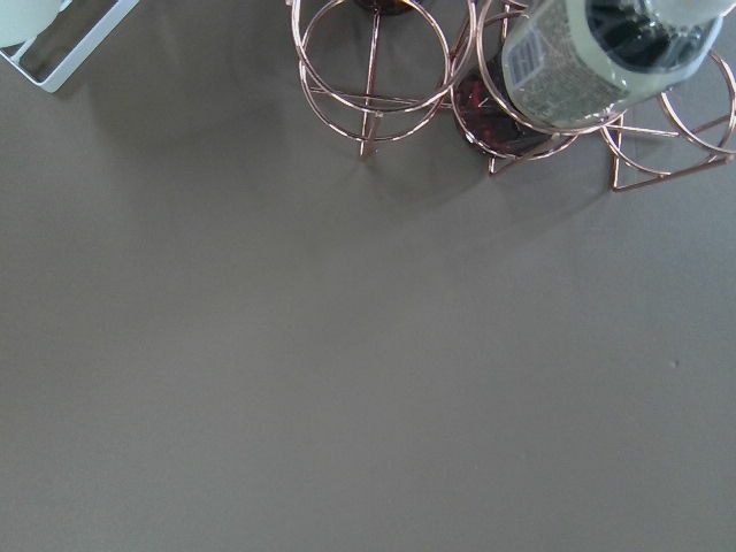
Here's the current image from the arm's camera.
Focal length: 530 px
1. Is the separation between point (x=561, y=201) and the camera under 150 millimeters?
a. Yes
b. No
b. No
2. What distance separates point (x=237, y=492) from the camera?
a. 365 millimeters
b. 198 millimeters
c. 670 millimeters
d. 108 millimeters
a. 365 millimeters
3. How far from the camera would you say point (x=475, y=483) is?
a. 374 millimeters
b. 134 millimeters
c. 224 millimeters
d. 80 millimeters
a. 374 millimeters
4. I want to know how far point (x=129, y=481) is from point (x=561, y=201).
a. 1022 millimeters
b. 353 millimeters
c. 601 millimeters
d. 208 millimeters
b. 353 millimeters
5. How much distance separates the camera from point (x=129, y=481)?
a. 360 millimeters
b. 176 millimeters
a. 360 millimeters
